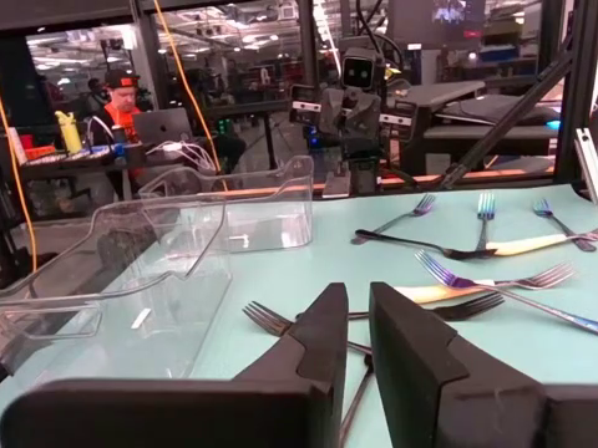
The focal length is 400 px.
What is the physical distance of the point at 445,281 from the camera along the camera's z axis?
1.389ft

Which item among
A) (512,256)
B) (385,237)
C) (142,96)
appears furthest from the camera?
(142,96)

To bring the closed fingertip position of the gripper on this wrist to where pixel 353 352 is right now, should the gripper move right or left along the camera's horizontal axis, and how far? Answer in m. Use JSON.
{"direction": "right", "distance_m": 0.034}

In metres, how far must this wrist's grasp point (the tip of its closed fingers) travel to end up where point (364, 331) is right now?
0.300

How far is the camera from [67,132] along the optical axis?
98.18 inches

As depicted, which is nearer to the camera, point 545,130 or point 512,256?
point 512,256

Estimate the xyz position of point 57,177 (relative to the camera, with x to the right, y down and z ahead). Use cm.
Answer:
(-124.1, -24.1, 213.2)

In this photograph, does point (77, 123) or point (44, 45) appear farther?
point (44, 45)

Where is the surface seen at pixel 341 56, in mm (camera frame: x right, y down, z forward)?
(66, -253, 607)

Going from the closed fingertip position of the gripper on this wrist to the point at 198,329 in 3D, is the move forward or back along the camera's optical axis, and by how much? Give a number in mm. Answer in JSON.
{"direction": "forward", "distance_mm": 300}

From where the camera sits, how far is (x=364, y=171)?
0.742 m

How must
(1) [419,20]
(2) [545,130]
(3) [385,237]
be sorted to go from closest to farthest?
1. (3) [385,237]
2. (2) [545,130]
3. (1) [419,20]

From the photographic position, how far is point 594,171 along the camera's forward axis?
63.1 cm

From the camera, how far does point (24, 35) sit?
11.384ft

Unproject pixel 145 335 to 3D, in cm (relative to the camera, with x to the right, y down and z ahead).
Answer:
(-12.2, 8.9, 32.4)

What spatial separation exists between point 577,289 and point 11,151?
8.068ft

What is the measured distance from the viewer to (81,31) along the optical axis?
3.463 meters

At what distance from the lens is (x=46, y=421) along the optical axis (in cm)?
3.7

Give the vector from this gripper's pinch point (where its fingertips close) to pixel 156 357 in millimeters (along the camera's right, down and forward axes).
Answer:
(-135, 93, 234)

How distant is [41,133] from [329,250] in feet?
10.247

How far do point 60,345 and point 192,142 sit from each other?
2.171 meters

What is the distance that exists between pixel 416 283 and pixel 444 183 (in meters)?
0.326

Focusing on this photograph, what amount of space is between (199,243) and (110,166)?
174.1 cm

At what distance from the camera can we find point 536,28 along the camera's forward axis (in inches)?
126.57

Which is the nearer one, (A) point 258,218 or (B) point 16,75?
(A) point 258,218

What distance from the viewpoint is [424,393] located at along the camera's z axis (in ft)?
0.208

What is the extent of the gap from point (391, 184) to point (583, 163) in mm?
326
